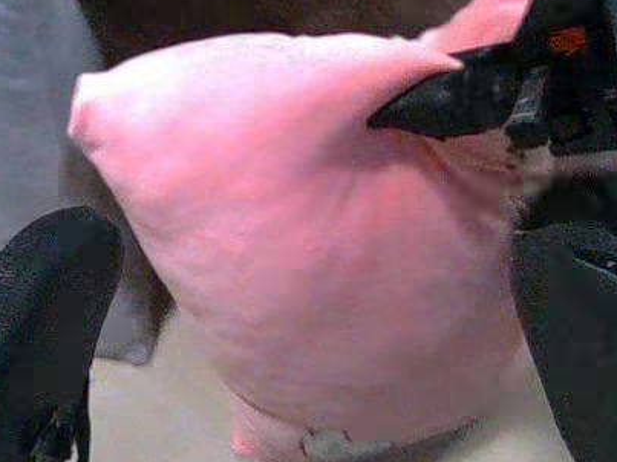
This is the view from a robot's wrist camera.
1. Identify the one closer to the camera: the spot at (22, 196) or the spot at (559, 276).
The spot at (559, 276)
2. How far away from the viewer does the spot at (60, 233) sit in centimeters?
About 7.9 cm
3. Determine whether the spot at (46, 409) is positioned farther from the camera than the spot at (354, 135).
No
4. Estimate the distance between the camera and the spot at (398, 430). Report lengths in centimeters.
About 48.5 cm
